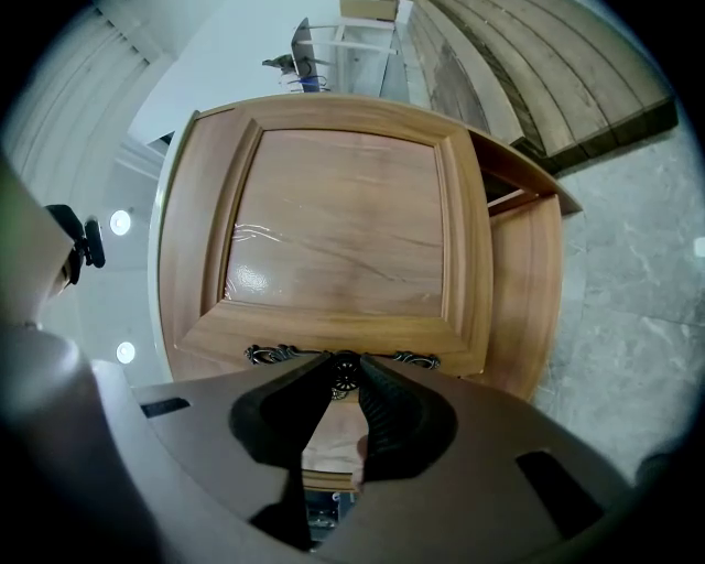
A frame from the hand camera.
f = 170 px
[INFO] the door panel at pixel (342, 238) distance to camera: 5.7 inches
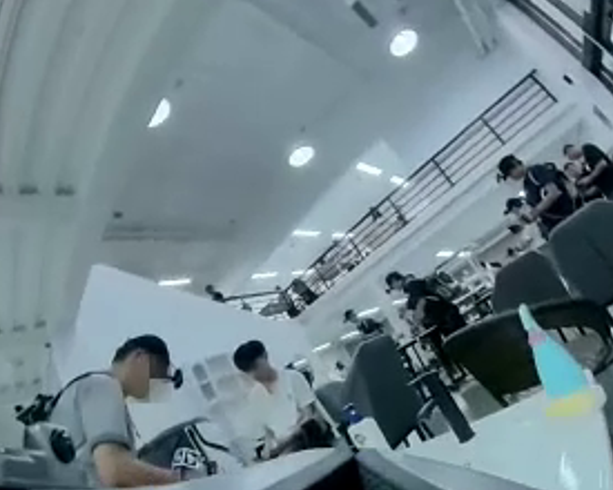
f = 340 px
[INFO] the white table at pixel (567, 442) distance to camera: 13.7 inches
